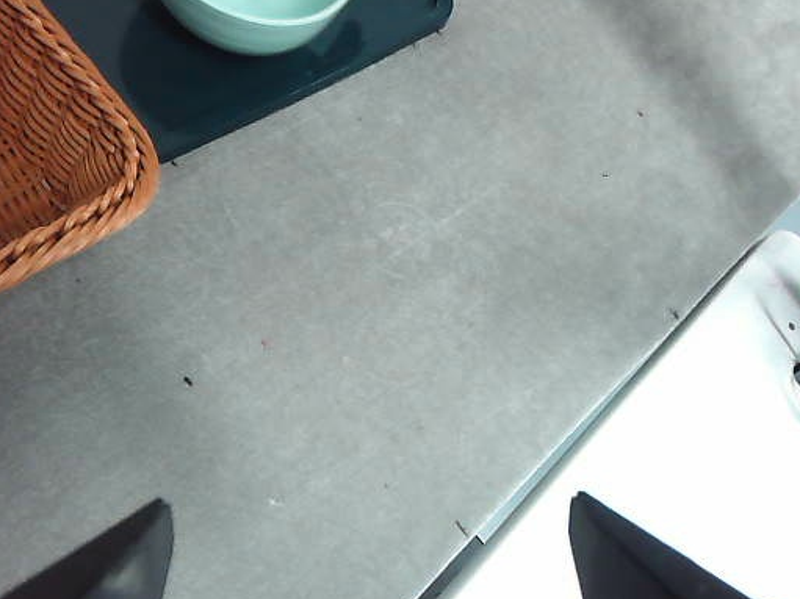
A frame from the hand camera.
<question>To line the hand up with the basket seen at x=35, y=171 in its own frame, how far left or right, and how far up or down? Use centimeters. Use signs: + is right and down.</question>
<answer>[-16.5, -2.9]</answer>
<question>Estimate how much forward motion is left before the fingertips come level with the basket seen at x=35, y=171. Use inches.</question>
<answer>9.8</answer>
